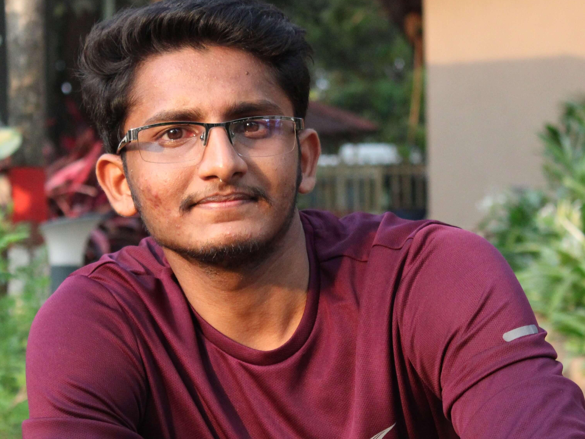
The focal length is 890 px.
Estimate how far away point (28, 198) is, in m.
5.773
